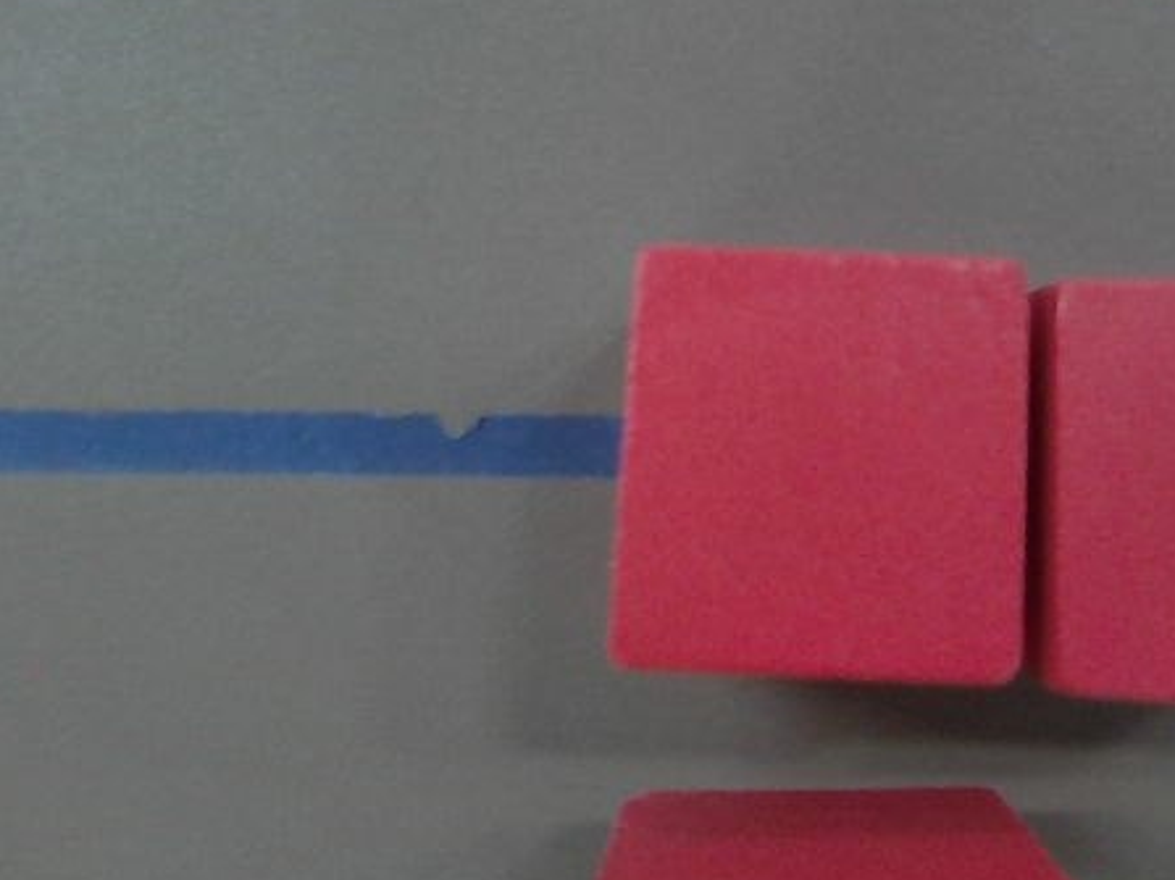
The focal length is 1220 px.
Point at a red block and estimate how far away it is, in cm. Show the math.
Position in the image: (824, 432)
Edges: (814, 675), (831, 252)
Apparent span = sqrt((831 - 814)**2 + (675 - 252)**2) = 423 px
Physical span ~ 5.1 cm
Distance = focal length * physical span / apparent span = 1220 * 5.1 / 423 = 14.7 cm
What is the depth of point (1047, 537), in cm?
14.8
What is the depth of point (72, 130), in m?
0.20
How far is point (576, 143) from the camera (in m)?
0.20
